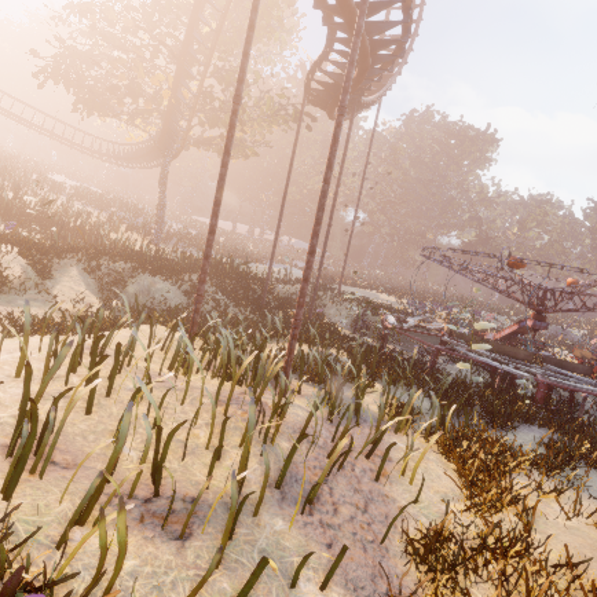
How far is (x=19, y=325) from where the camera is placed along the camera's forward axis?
9.75m

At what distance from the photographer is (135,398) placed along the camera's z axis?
5179 millimetres

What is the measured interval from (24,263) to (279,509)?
11.4 metres

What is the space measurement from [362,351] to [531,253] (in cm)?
7401

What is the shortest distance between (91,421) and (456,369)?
13.4 metres

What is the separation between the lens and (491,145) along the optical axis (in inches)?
2717

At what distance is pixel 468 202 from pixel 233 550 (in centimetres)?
7310

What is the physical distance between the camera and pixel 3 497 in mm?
3478

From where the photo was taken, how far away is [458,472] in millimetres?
7751

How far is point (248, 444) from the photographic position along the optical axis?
15.7 feet

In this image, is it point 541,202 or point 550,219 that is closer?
point 550,219

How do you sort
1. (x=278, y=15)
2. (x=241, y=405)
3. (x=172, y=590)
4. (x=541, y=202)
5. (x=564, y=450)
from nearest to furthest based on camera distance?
(x=172, y=590) → (x=241, y=405) → (x=564, y=450) → (x=278, y=15) → (x=541, y=202)

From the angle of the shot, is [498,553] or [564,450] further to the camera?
[564,450]

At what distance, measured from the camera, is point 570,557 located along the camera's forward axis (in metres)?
5.38

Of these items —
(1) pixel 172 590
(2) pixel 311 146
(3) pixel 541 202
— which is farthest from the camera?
(3) pixel 541 202

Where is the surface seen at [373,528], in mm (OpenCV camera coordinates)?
(897, 2799, 5563)

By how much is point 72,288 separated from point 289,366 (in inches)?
352

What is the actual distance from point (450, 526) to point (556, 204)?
82.7 m

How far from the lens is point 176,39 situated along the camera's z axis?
22248 millimetres

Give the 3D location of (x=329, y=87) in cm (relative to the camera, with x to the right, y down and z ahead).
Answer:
(107, -757, 1547)

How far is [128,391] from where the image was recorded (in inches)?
255

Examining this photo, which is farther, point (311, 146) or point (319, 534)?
point (311, 146)

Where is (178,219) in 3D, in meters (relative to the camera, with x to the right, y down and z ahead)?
(-16.03, -10.54, 57.00)
